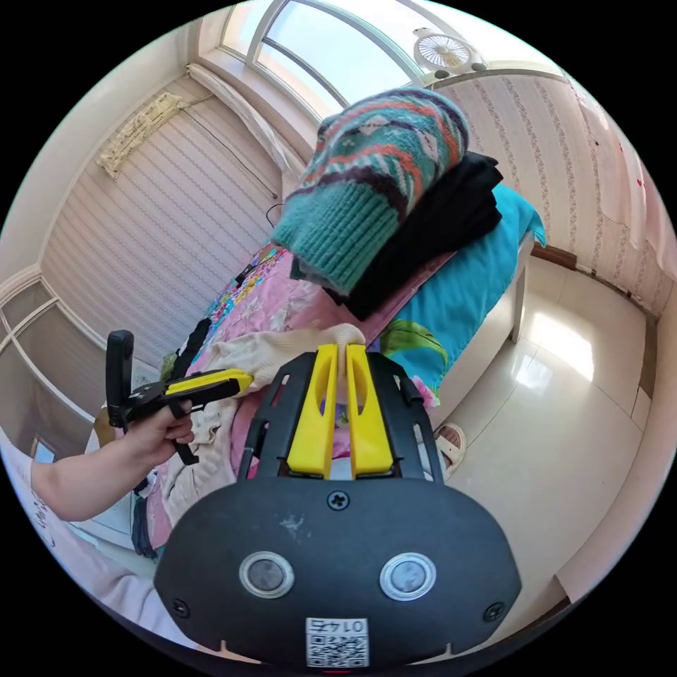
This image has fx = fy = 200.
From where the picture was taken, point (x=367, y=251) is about 7.6 inches away.
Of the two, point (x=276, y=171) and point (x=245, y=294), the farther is point (x=276, y=171).
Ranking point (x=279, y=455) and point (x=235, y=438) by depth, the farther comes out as point (x=235, y=438).
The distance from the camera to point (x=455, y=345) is 11.6 inches.
